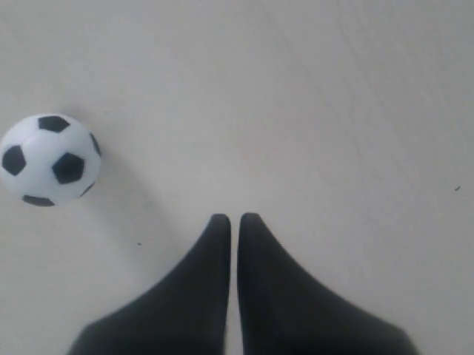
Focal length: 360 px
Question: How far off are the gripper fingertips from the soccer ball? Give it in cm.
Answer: approximately 7.2 centimetres

